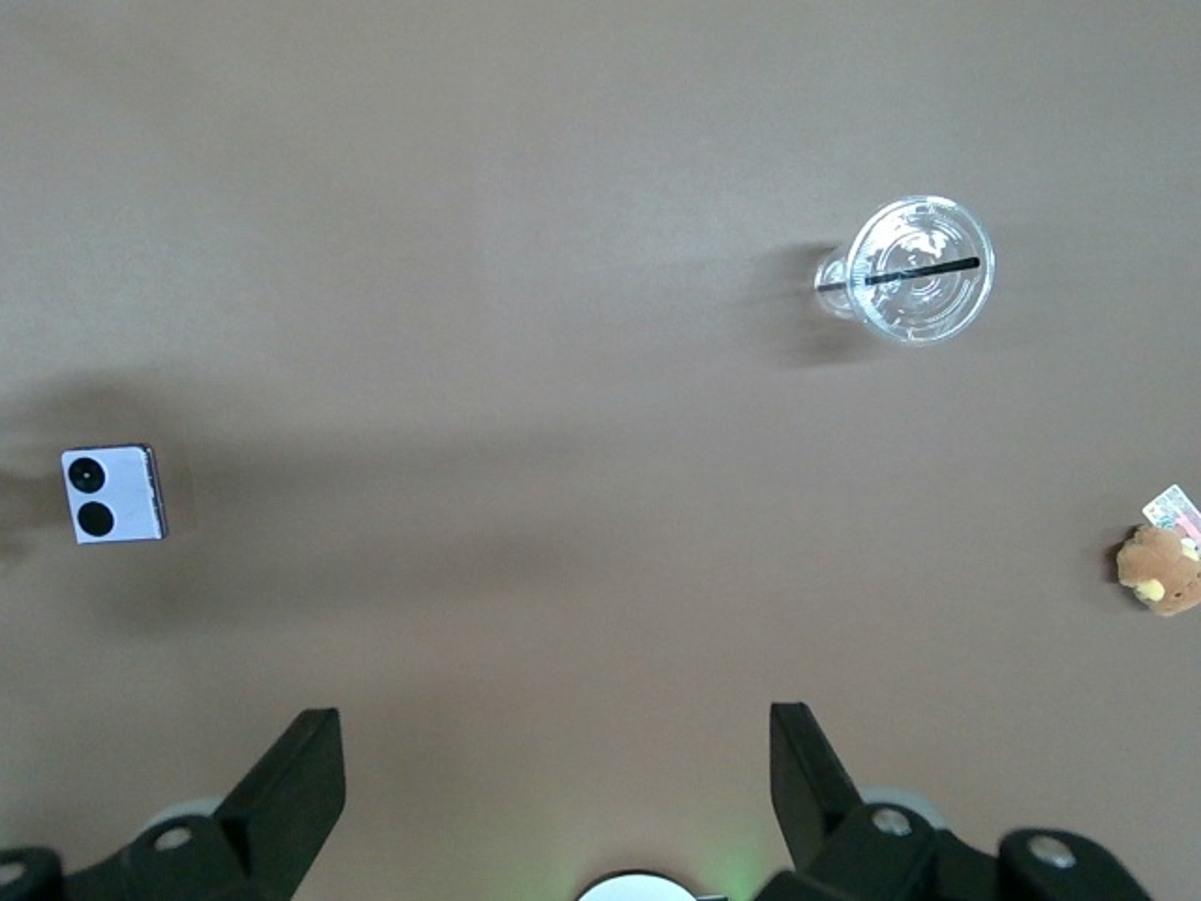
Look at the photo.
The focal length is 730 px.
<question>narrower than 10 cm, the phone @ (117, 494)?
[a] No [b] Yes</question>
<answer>[b] Yes</answer>
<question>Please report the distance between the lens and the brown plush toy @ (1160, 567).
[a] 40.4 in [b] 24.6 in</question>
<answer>[b] 24.6 in</answer>
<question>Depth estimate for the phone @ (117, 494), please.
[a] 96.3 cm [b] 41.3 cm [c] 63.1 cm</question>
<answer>[c] 63.1 cm</answer>
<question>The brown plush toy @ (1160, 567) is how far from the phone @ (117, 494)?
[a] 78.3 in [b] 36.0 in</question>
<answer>[b] 36.0 in</answer>
